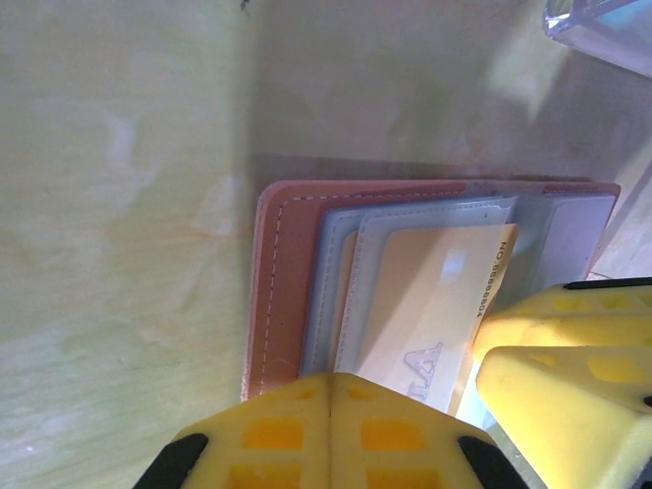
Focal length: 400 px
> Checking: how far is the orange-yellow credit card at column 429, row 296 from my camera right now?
10.7cm.
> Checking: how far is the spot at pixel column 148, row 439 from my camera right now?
8.2cm.
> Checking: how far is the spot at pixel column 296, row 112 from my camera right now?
7.5cm.
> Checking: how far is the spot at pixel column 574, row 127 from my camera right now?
13.5cm.
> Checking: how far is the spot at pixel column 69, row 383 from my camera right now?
6.8cm.
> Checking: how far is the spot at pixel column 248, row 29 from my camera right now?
6.4cm.
